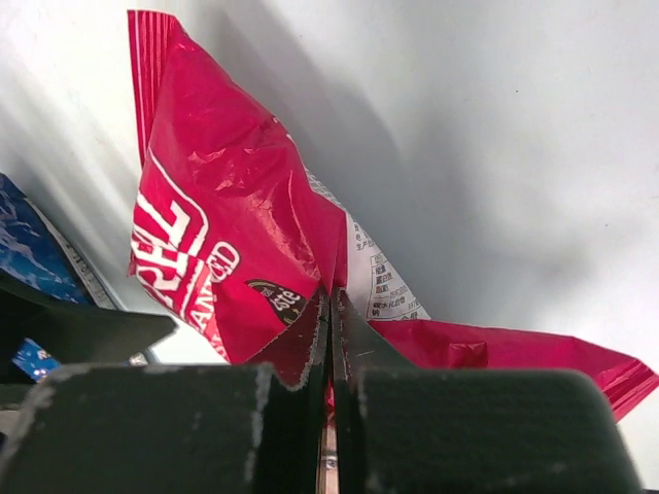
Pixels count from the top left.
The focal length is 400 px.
* **camera range to the spot at x=42, y=53:** 24.2 cm
* **pink bag visible:** Yes
